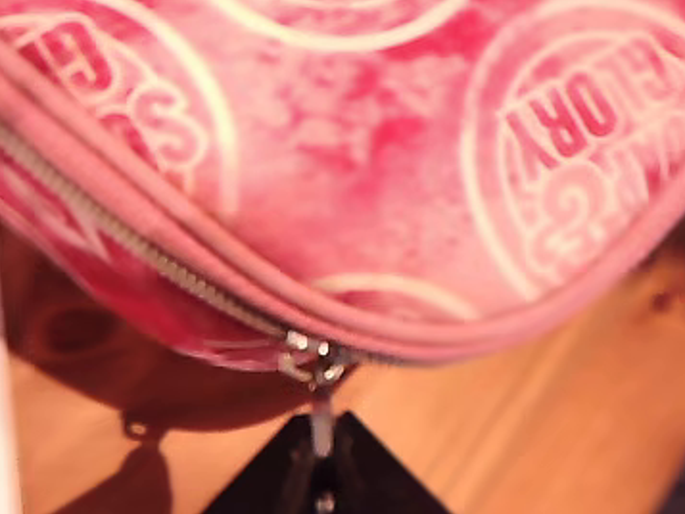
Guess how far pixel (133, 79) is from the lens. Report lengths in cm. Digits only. 11.8
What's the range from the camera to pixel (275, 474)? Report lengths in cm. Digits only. 10.9
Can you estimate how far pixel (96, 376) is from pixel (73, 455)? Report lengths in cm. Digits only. 1.9
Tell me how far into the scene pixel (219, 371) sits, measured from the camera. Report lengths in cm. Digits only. 21.3
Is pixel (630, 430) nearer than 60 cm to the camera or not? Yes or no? Yes
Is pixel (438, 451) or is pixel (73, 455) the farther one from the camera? pixel (438, 451)
